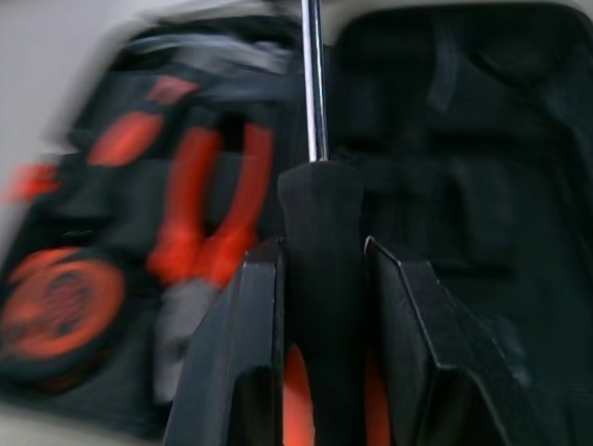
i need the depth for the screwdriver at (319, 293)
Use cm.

Looks like 8.3 cm.

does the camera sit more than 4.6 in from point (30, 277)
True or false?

True

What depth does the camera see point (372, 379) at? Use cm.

It's 7.8 cm away.

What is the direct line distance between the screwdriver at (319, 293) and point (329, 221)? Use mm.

My estimate is 17 mm.

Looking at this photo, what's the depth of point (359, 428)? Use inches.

About 2.9 in from the camera.

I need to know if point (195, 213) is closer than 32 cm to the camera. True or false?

True

